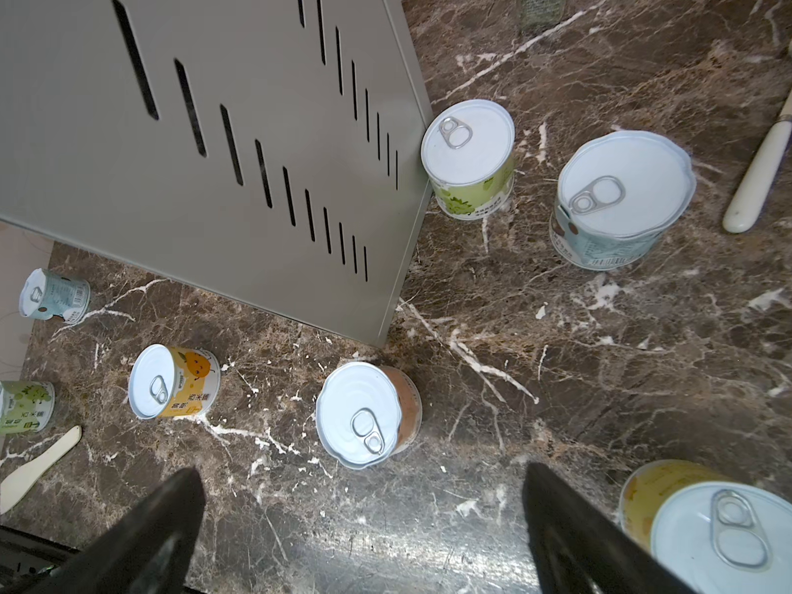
Input: Which way, and how far, should the hand shift sideways to be centered on the orange-brown can at (368, 414)? In inches, please.
Output: Right by 0.3 inches.
Input: In the direction the gripper is pointing, how far off is the orange-brown can at (368, 414)? In inches, please.
Output: 5.1 inches.
